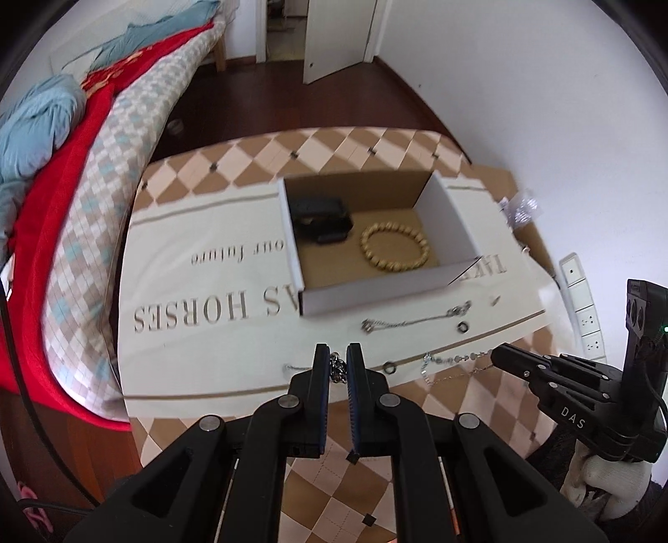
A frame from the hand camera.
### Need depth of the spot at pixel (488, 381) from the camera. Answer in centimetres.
24.9 centimetres

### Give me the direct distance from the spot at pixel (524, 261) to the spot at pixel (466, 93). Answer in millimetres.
1054 millimetres

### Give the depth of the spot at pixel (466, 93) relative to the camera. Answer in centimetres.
84.4 centimetres

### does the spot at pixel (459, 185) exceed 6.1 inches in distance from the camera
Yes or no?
yes

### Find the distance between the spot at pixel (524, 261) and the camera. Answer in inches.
12.9 inches

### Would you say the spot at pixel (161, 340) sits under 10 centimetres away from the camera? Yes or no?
no

